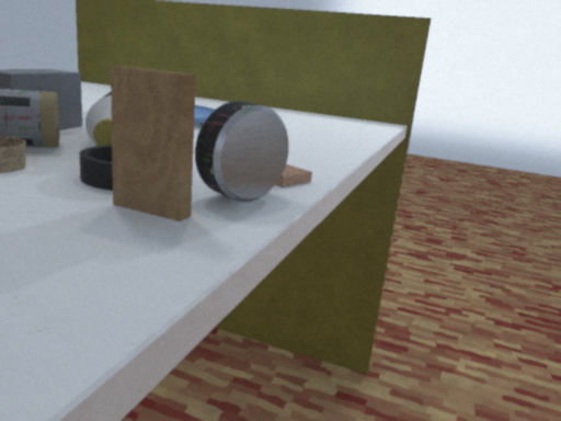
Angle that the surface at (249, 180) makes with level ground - 90 degrees
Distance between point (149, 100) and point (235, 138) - 3 inches
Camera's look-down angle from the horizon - 18 degrees
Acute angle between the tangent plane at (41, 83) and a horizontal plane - 90 degrees
